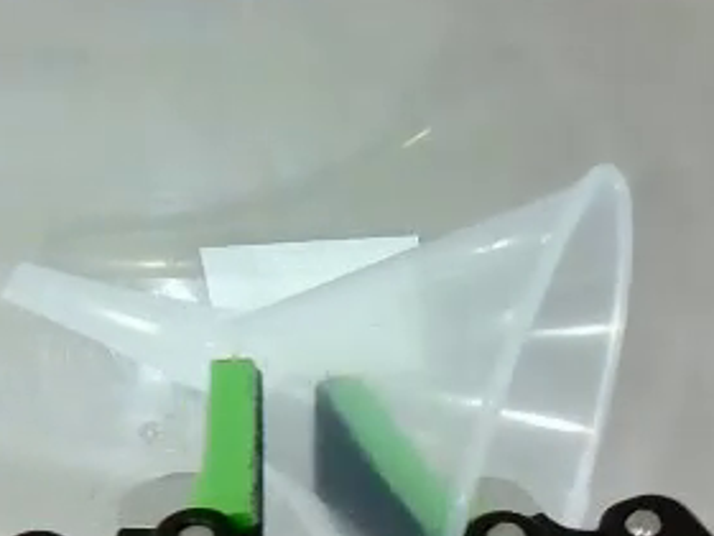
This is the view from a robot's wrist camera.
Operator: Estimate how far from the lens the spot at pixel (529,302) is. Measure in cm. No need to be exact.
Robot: The depth is 19 centimetres.
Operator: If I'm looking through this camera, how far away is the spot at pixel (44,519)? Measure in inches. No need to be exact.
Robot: The spot at pixel (44,519) sits about 10 inches away.
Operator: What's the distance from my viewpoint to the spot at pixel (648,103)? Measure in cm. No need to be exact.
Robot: Its depth is about 19 centimetres.
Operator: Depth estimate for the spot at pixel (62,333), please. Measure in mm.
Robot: Somewhere near 232 millimetres.
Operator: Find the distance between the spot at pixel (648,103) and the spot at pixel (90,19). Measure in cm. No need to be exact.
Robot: About 12 centimetres apart.
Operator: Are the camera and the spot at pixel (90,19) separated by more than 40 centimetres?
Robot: Nope.
